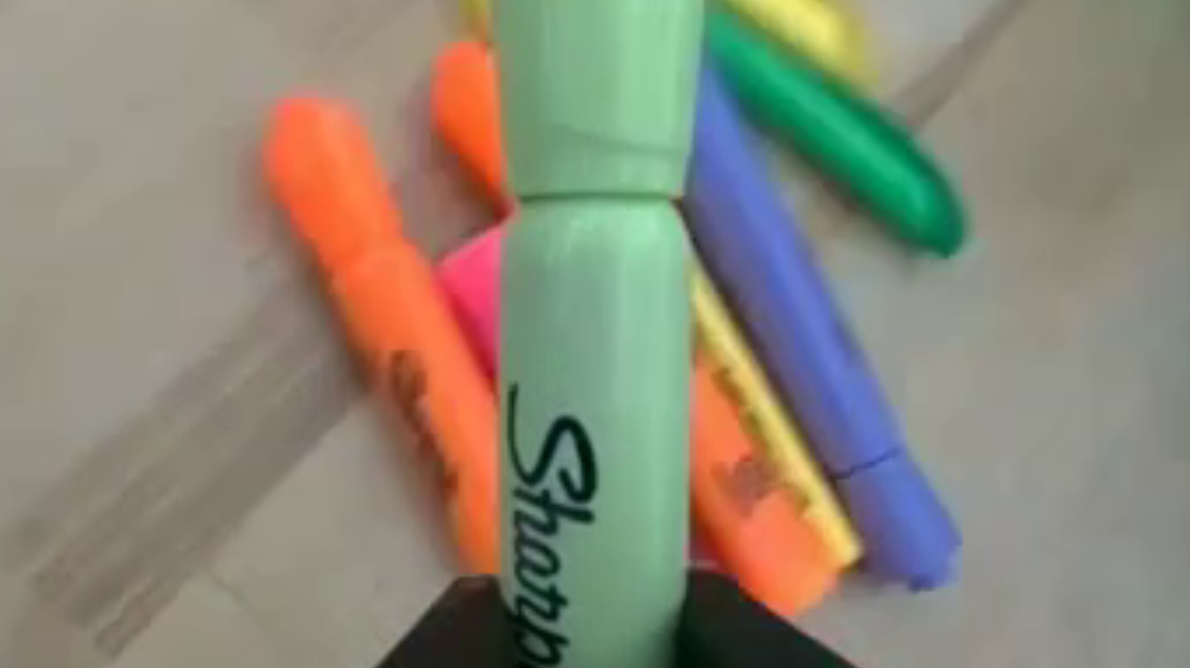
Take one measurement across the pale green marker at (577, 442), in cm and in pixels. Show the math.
Actual size ≈ 1.6 cm
Endpoints: (502, 442), (687, 443)
Apparent size = √((687 - 502)² + (443 - 442)²) = 185 px
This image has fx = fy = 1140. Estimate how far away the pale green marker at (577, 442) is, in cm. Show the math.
Depth = focal length · actual size / apparent size = 1140 · 1.6 / 185 = 9.9 cm
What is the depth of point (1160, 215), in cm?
26.0
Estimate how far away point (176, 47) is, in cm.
20.2
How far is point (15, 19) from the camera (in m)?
0.198
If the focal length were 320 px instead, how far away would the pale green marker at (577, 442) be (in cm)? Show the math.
Depth = focal length · actual size / apparent size = 320 · 1.6 / 185 = 2.8 cm
